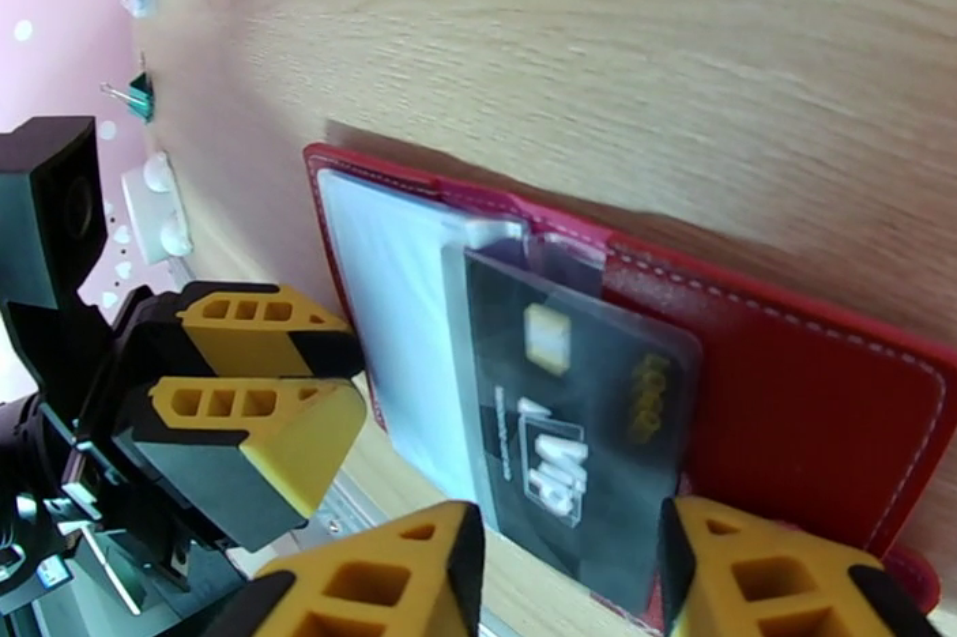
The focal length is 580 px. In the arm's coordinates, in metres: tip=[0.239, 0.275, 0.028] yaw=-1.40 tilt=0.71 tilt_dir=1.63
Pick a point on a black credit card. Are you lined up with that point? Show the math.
Black credit card: at (587, 410)
Going straight down, the gripper lands at: (622, 483)
Offset right in the picture: about -0.008 m
Offset up in the picture: about 0.014 m
Picture right, in the arm's axes = (cos(yaw), sin(yaw)) = (cos(-1.40), sin(-1.40)) = (0.170, -0.985)
Picture up, in the arm's axes = (-sin(yaw), cos(yaw)) = (0.985, 0.170)
Move = offset right * picture right + offset up * picture up = -0.008 * (0.170, -0.985) + 0.014 * (0.985, 0.170) = (0.012, 0.010) m
New position = tip + move = (0.239, 0.275) + (0.012, 0.010) = (0.251, 0.285) m
Length of the move = sqrt(0.012^2 + 0.010^2) = 0.016 m
Lined up (within 0.02 m)? 0.016 < 0.02, so yes
